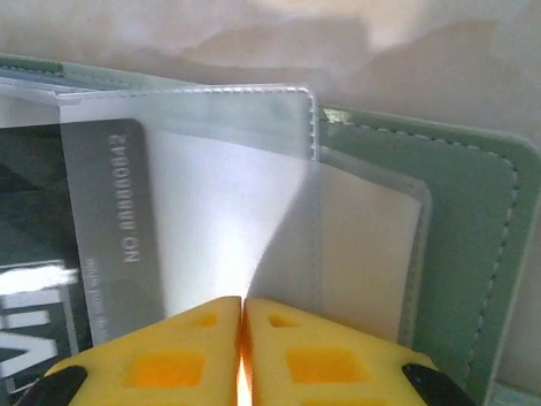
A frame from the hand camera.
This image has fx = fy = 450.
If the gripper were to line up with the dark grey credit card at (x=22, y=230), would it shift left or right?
left

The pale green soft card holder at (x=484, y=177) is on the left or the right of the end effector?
right

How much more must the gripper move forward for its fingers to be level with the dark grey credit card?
0.7 centimeters

